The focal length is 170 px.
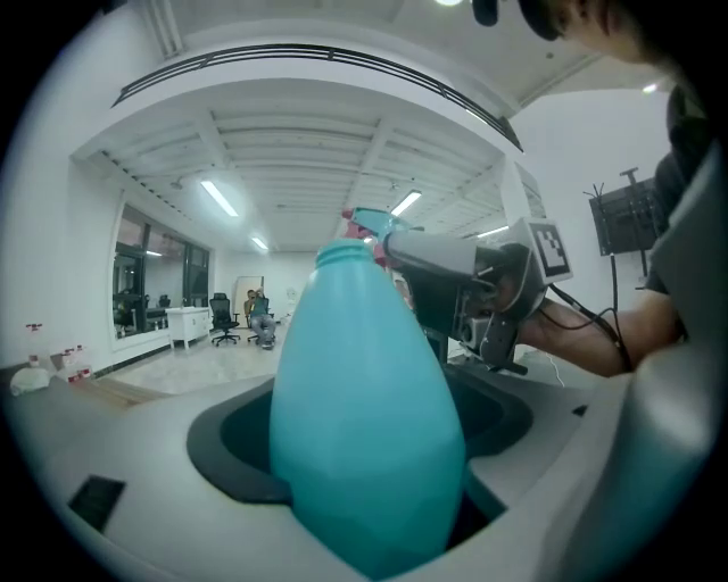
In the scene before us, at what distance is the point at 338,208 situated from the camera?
3250mm

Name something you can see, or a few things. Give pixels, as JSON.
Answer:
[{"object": "bottle", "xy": [364, 421]}]
